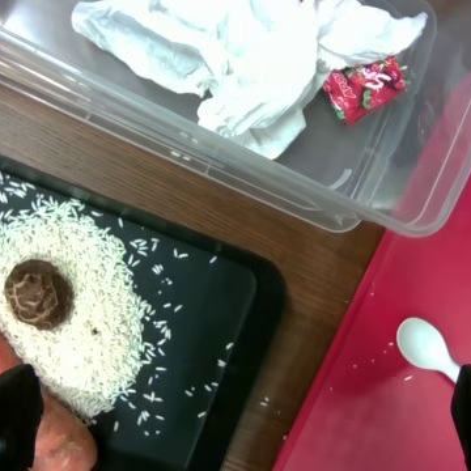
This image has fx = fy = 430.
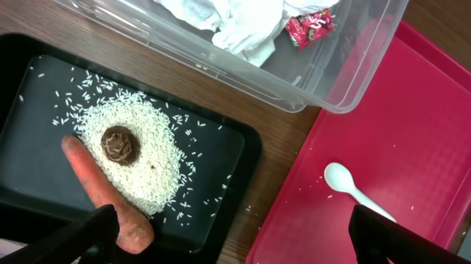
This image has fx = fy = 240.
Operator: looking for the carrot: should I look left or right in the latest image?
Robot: Left.
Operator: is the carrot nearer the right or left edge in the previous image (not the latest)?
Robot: Left.
